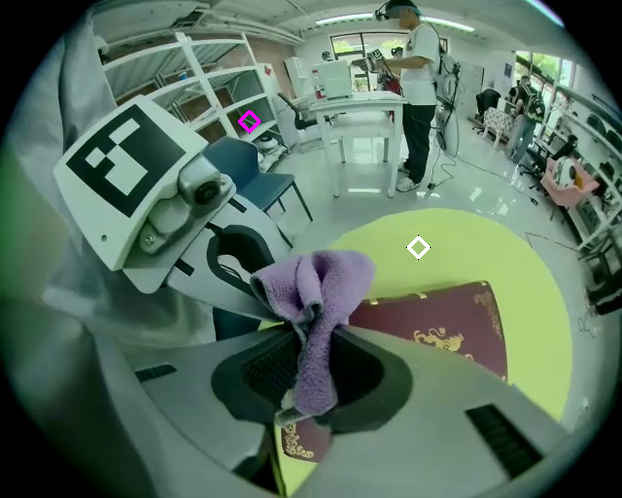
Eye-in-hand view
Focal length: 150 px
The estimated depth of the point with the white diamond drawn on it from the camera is 19 cm.
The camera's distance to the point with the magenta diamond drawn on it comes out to 186 cm.
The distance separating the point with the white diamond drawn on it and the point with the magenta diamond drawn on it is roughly 302 cm.
